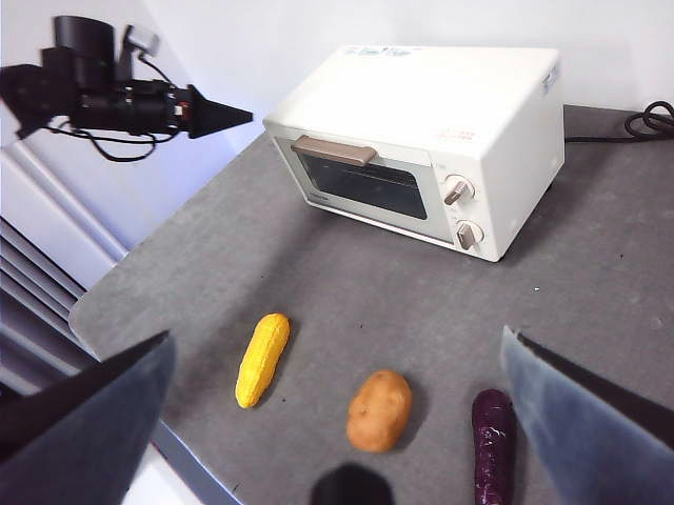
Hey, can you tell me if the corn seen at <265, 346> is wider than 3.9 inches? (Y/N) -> N.
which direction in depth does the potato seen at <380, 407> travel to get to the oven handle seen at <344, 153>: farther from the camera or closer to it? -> farther
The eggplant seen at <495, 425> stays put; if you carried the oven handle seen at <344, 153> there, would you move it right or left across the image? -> right
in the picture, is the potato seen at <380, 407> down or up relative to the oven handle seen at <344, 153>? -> down
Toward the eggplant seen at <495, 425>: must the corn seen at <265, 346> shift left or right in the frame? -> right
